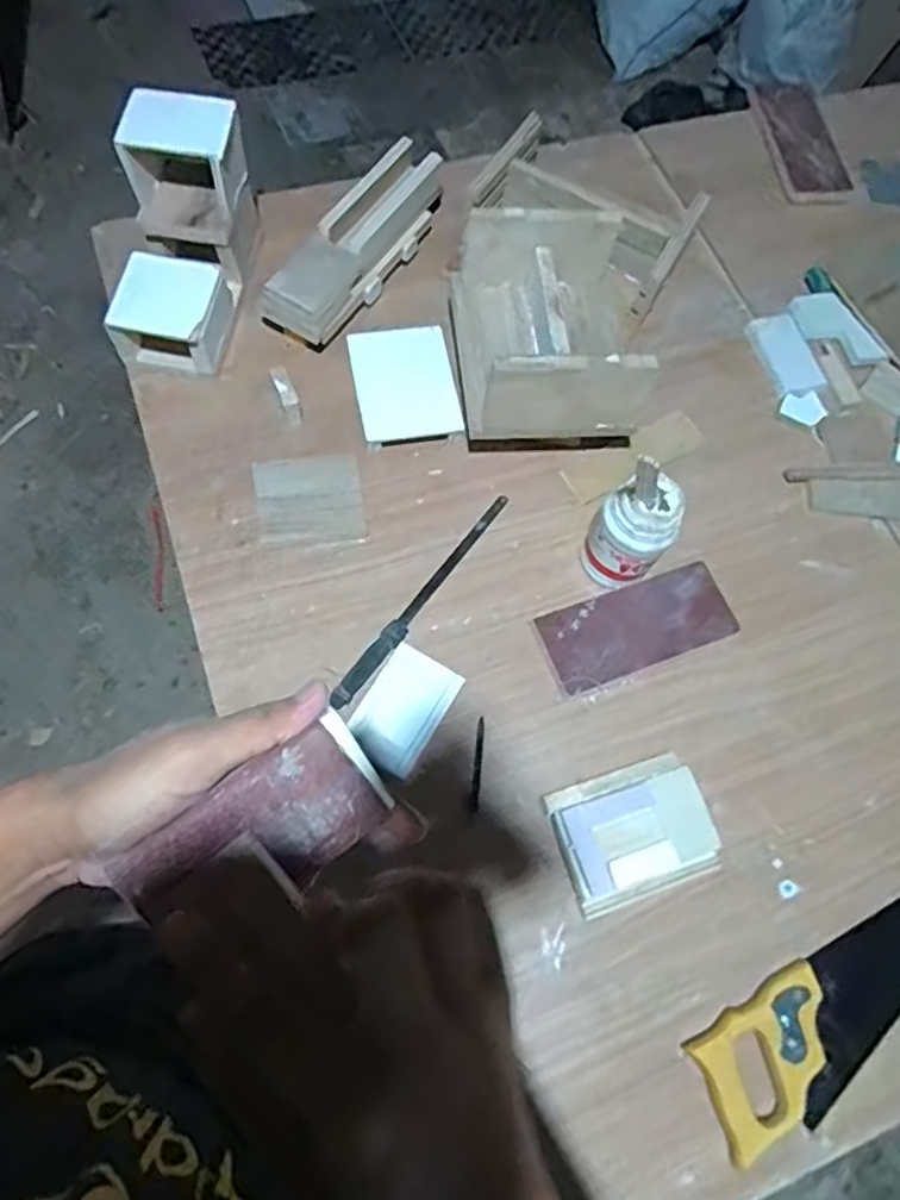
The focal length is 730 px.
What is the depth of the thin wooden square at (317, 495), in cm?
79.9
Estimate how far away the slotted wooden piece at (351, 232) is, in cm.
88.9
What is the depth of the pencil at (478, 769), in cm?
72.4
